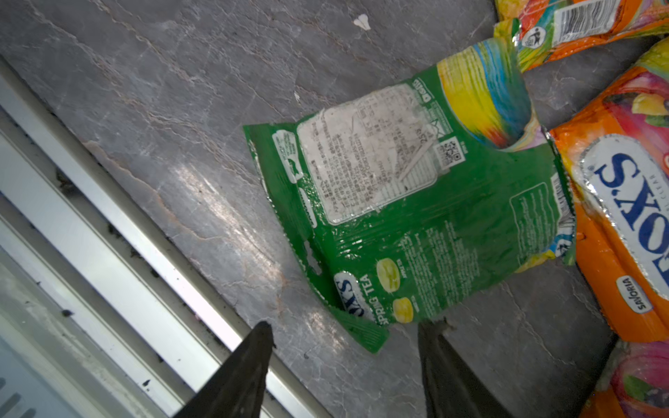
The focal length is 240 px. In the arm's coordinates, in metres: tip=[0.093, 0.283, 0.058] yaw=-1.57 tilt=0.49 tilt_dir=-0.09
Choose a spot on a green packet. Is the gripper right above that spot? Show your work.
Green packet: at (414, 180)
Spot straight below the gripper: (338, 304)
Gap right in the picture ≈ 0.037 m
Gap up in the picture ≈ 0.060 m
Picture right, in the arm's axes = (cos(yaw), sin(yaw)) = (cos(-1.57), sin(-1.57)) = (0.001, -1.000)
Picture up, in the arm's axes = (-sin(yaw), cos(yaw)) = (1.000, 0.001)
Move = gap right · picture right + gap up · picture up = 0.037 · (0.001, -1.000) + 0.060 · (1.000, 0.001) = (0.060, -0.037) m
Goal = tip + move = (0.093, 0.283) + (0.060, -0.037) = (0.153, 0.246) m
Distance to move = √(0.060² + (-0.037)²) = 0.070 m
Lined up (within 0.02 m)? 0.070 ≥ 0.02, so no
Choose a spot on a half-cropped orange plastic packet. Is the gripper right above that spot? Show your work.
Half-cropped orange plastic packet: at (612, 144)
Spot straight below the gripper: (338, 304)
Gap right in the picture ≈ 0.149 m
Gap up in the picture ≈ 0.079 m
Picture right, in the arm's axes = (cos(yaw), sin(yaw)) = (cos(-1.57), sin(-1.57)) = (0.001, -1.000)
Picture up, in the arm's axes = (-sin(yaw), cos(yaw)) = (1.000, 0.001)
Move = gap right · picture right + gap up · picture up = 0.149 · (0.001, -1.000) + 0.079 · (1.000, 0.001) = (0.079, -0.149) m
Goal = tip + move = (0.093, 0.283) + (0.079, -0.149) = (0.172, 0.134) m
Distance to move = √(0.079² + (-0.149)²) = 0.169 m
Lined up (within 0.02 m)? 0.169 ≥ 0.02, so no
